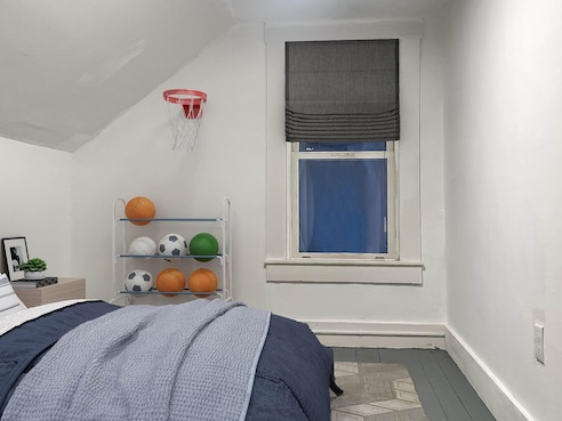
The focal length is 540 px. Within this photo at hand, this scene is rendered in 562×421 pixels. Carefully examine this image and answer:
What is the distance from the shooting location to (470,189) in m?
3.19

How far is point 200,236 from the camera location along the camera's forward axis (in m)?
3.87

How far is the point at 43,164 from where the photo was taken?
3.89m

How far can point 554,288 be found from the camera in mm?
1948

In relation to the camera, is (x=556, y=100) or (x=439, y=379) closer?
(x=556, y=100)

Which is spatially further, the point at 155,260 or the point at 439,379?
the point at 155,260

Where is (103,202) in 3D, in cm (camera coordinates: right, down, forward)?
(-140, -7, 428)

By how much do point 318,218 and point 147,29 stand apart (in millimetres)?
1869

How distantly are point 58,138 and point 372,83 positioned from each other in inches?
92.3

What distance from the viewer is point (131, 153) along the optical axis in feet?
13.9

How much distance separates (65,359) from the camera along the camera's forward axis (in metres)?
1.66

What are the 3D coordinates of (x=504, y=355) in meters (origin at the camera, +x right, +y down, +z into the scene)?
(1.07, 0.69, 2.55)

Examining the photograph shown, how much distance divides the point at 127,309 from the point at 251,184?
76.9 inches

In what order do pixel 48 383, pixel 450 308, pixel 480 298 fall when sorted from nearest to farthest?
1. pixel 48 383
2. pixel 480 298
3. pixel 450 308

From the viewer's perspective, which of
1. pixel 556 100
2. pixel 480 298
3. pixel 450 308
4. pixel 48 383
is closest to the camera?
pixel 48 383

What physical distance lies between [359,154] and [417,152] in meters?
0.45

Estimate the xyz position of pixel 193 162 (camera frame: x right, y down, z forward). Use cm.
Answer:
(-68, -38, 420)

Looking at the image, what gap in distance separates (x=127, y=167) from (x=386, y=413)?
271 cm

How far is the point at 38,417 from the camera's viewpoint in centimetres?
149

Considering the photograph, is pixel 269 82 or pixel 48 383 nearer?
pixel 48 383

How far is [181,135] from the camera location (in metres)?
4.22

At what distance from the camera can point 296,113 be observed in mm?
4067

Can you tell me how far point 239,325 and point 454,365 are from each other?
2.03 m
